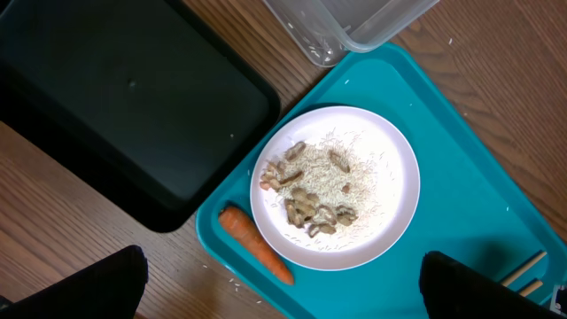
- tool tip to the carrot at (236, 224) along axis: 7 in.
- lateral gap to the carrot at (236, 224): 2 in left.
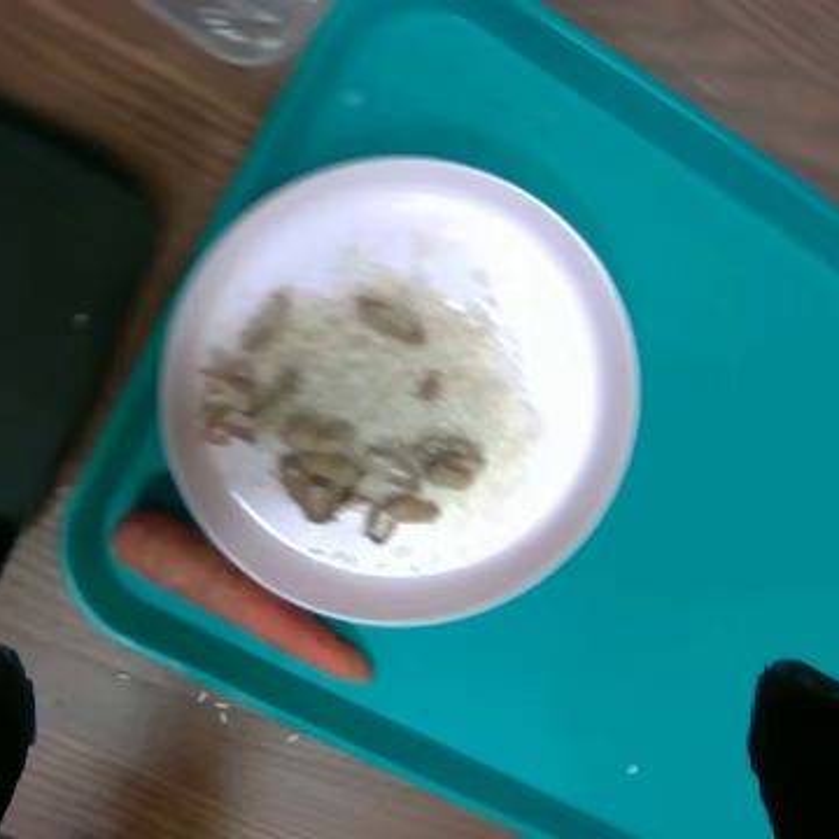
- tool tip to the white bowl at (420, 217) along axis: 9 in.
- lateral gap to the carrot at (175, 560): 3 in left.
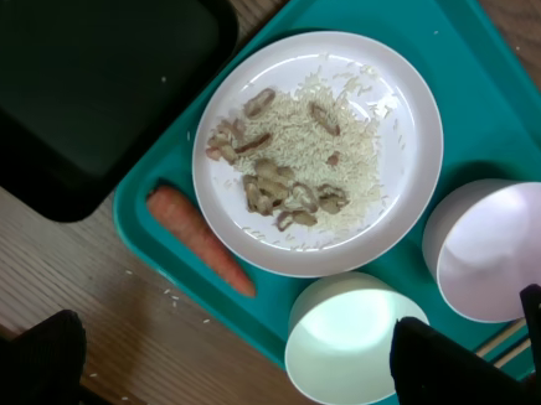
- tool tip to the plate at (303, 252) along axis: 8 in.
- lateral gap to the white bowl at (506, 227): 9 in right.
